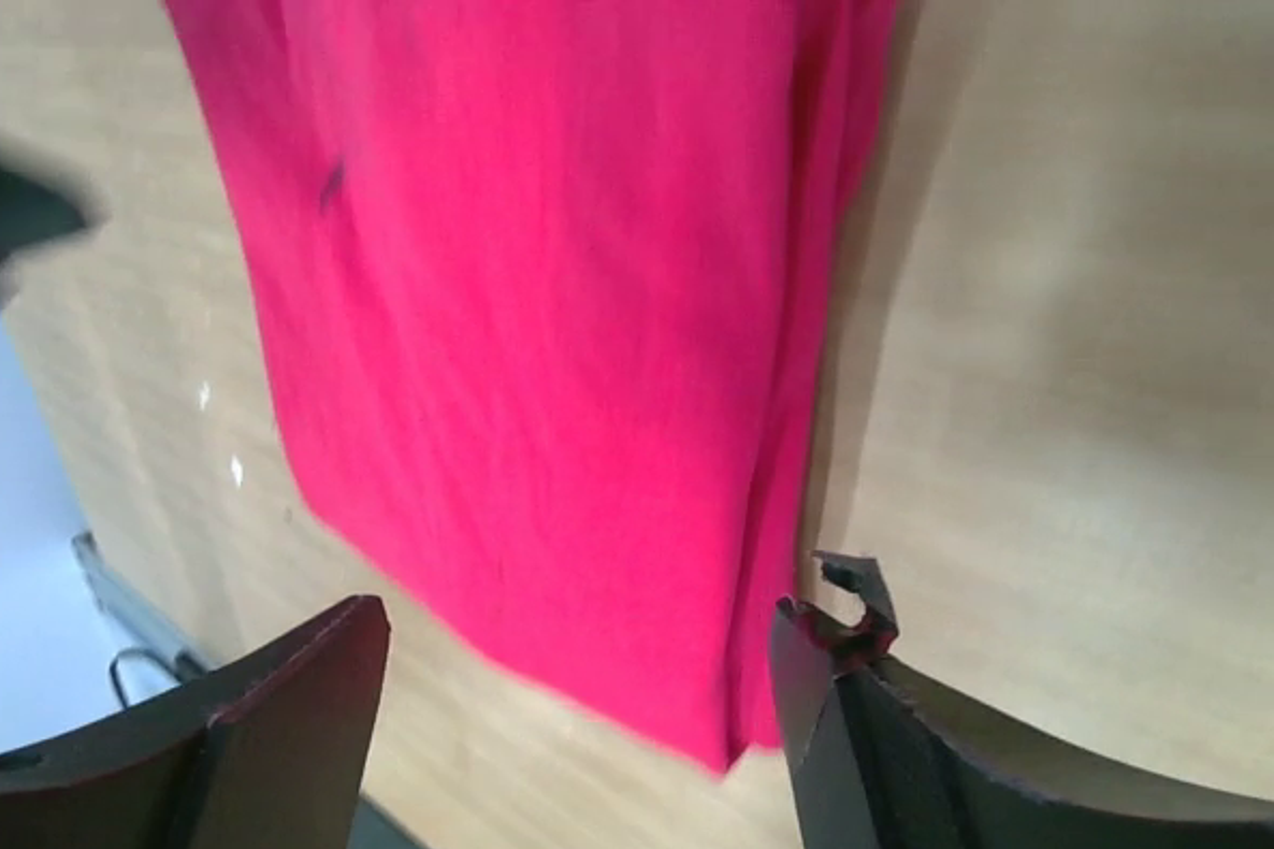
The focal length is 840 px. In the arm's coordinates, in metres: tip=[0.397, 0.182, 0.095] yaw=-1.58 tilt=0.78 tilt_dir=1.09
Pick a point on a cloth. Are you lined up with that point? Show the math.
Cloth: at (536, 226)
Spot straight below the gripper: (749, 496)
Error right in the picture ≈ -0.053 m
Error up in the picture ≈ 0.052 m
Picture right, in the arm's axes = (cos(yaw), sin(yaw)) = (cos(-1.58), sin(-1.58)) = (-0.009, -1.000)
Picture up, in the arm's axes = (-sin(yaw), cos(yaw)) = (1.000, -0.009)
Move = error right × picture right + error up × picture up = -0.053 × (-0.009, -1.000) + 0.052 × (1.000, -0.009) = (0.052, 0.053) m
Target = tip + move = (0.397, 0.182) + (0.052, 0.053) = (0.449, 0.235) m
Length of the move = √(0.052² + 0.053²) = 0.074 m
Lined up (within 0.02 m)? 0.074 ≥ 0.02, so no
